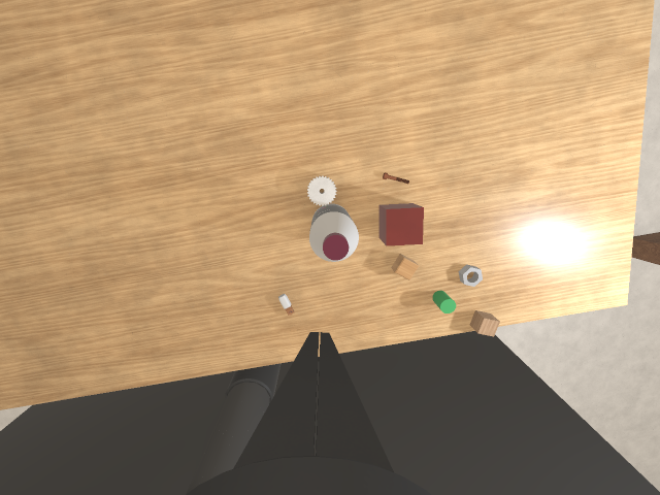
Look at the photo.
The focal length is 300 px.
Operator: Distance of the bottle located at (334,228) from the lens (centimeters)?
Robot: Somewhere near 36.3 cm.
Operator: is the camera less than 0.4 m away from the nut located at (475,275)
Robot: No
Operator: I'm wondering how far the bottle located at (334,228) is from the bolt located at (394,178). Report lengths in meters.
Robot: The distance is about 0.175 m.
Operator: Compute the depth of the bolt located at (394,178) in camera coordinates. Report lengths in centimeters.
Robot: Roughly 47.9 cm from the viewpoint.
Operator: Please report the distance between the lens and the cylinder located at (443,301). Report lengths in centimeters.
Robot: 50.3 cm.
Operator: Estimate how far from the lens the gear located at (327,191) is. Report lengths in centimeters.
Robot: About 46.5 cm from the camera.
